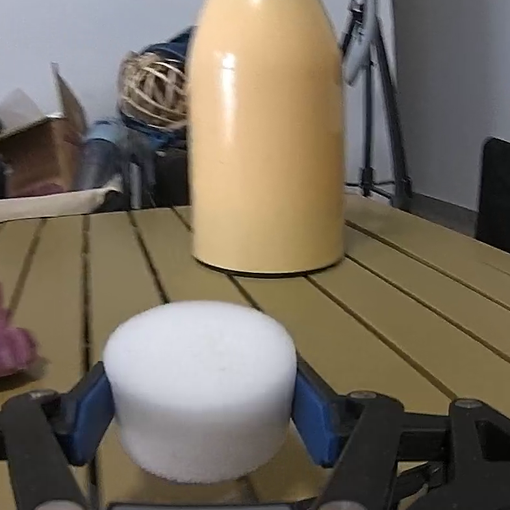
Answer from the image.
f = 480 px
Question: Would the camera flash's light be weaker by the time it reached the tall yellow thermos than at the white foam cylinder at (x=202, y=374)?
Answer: Yes

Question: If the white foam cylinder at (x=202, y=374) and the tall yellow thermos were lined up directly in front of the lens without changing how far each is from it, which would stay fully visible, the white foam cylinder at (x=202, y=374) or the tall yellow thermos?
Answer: The white foam cylinder

